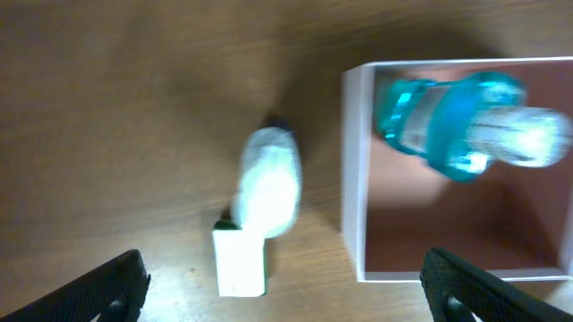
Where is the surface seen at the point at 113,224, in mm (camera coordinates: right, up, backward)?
(-215, -77, -355)

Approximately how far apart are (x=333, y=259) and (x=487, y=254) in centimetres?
16.5

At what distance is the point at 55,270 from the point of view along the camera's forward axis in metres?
0.371

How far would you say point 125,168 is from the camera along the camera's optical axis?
339 mm

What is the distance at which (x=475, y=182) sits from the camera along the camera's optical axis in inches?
13.15

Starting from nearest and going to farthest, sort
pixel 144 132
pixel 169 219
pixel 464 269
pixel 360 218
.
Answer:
pixel 464 269 < pixel 360 218 < pixel 144 132 < pixel 169 219

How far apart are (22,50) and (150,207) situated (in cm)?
21.7

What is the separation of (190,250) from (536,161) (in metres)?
0.347

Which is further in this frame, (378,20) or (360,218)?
(378,20)

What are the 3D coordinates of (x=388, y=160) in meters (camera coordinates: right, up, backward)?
(0.114, 0.001, -0.331)

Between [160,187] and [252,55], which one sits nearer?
[252,55]

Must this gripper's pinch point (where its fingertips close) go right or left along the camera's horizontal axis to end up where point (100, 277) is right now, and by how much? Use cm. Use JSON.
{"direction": "left", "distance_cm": 4.7}

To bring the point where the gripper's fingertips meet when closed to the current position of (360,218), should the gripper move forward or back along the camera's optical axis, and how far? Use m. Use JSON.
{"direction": "forward", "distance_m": 0.153}

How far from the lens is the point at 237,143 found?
0.331 meters

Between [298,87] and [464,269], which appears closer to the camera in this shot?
[464,269]

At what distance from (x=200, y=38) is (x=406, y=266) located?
31.2 centimetres

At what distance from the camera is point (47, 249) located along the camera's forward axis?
1.194 feet

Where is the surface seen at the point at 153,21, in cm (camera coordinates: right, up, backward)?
(-14.2, 14.7, -30.3)

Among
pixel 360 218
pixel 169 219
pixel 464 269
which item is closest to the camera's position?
pixel 464 269

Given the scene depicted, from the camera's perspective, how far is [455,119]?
190 millimetres

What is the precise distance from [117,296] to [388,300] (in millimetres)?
370

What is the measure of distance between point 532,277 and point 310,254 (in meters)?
0.218

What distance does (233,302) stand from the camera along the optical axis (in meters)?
0.377

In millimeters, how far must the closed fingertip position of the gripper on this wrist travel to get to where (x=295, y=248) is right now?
273

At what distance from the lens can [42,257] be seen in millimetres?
367

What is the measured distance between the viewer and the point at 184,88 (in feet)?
1.042

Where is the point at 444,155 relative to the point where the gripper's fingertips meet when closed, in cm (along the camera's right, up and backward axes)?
(10.8, 3.8, -10.2)
